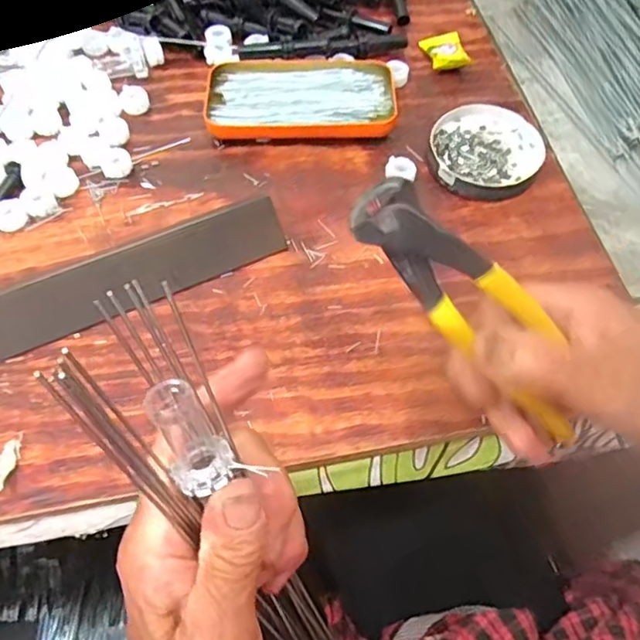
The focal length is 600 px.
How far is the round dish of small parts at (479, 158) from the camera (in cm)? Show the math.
Opposite edges: (428, 153), (546, 153)
Actual size ≈ 8.8 cm
Size in the image = 546 − 428 = 118 px
Depth = focal length × actual size ÷ size in the image = 600 × 8.8 ÷ 118 = 44.7 cm
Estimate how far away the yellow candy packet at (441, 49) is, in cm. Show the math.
Opposite edges: (436, 35), (453, 69)
Actual size ≈ 3.2 cm
Size in the image = √((453 − 436)² + (69 − 35)²) = 38 px
Depth = focal length × actual size ÷ size in the image = 600 × 3.2 ÷ 38 = 50.5 cm
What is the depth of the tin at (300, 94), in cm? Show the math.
Opposite edges: (204, 101), (396, 98)
Actual size ≈ 15.1 cm
Size in the image = √((396 − 204)² + (101 − 98)²) = 192 px
Depth = focal length × actual size ÷ size in the image = 600 × 15.1 ÷ 192 = 47.2 cm
